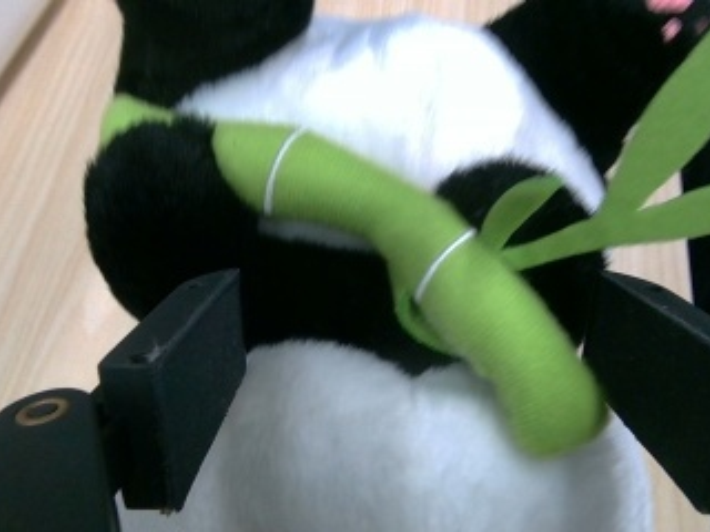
the point at <522, 508> depth from viewpoint = 8 centimetres
shallower of the point at <673, 282> and the point at <515, 400> = the point at <515, 400>
sensor-to-point at <240, 384> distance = 9 centimetres
the point at <407, 182> range from camera = 10 centimetres
